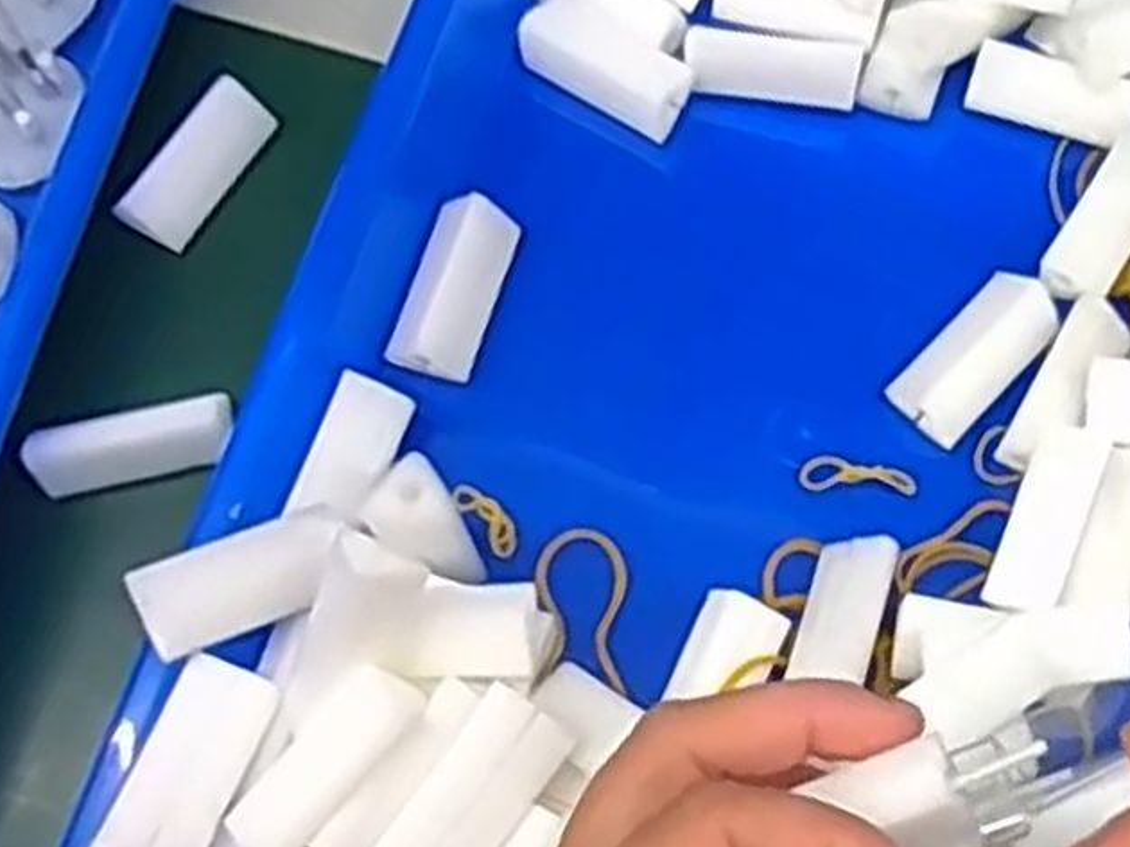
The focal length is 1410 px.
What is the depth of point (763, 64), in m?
0.367
